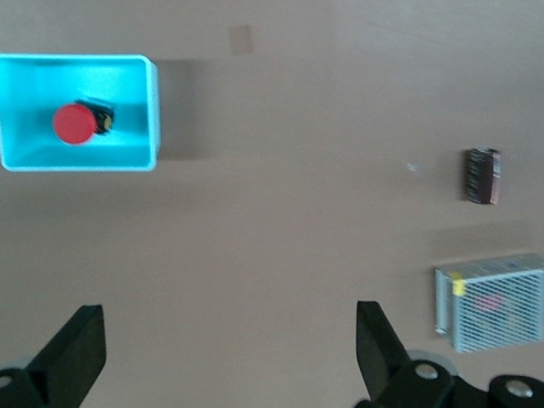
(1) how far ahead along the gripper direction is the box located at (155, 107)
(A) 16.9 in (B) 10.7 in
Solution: (B)
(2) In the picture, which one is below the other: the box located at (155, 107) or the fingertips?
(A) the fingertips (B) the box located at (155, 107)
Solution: (A)
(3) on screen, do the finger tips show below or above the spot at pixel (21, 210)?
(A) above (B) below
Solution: (B)
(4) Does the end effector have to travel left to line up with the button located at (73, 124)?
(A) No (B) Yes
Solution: (B)
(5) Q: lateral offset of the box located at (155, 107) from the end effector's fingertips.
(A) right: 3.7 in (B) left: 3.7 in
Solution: (B)
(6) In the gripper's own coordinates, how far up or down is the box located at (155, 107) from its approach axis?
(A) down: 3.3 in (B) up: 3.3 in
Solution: (B)
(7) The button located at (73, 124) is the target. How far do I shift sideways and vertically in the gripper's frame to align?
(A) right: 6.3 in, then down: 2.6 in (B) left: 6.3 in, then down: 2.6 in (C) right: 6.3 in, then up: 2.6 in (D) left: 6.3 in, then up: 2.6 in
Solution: (D)
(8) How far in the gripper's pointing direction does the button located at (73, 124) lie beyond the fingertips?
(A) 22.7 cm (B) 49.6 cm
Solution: (A)
